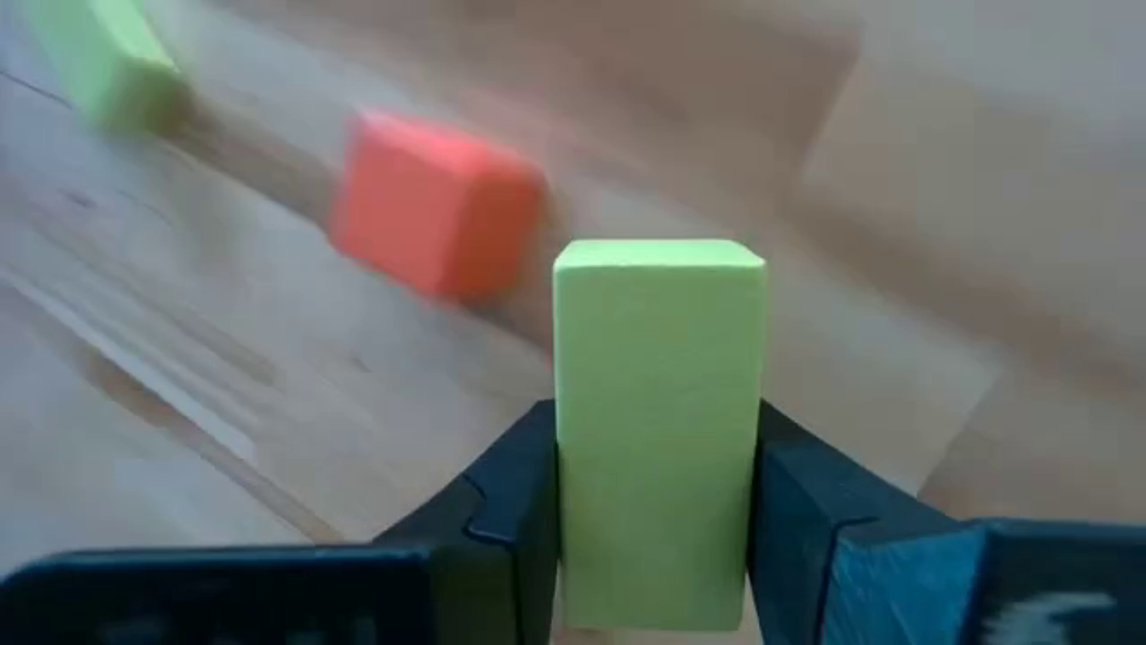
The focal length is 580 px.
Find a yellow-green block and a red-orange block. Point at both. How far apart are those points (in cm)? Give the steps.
Yellow-green block: at (658, 301), depth ≈ 8.2 cm
Red-orange block: at (436, 217), depth ≈ 11.7 cm
Difference in the image plane ≈ 4.4 cm
Depth difference = 11.7 − 8.2 = 3.5 cm
Total distance = √(difference in the image plane² + depth difference²) = √(4.4² + 3.5²) = 5.6 cm
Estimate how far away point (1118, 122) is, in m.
0.098
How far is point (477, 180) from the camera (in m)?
0.116
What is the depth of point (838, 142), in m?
0.114
